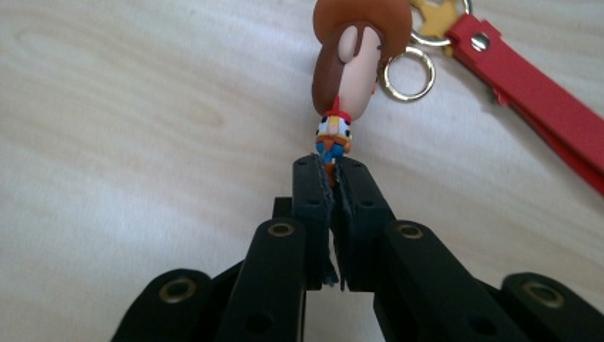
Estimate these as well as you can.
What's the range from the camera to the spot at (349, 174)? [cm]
About 8.9 centimeters.
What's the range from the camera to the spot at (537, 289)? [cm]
About 5.8 centimeters.
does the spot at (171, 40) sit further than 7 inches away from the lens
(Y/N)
N.
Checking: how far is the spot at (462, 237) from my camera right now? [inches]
About 5.2 inches.
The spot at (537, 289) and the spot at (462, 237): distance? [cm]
About 7.8 centimeters.
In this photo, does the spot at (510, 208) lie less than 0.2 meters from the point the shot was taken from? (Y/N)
Y.
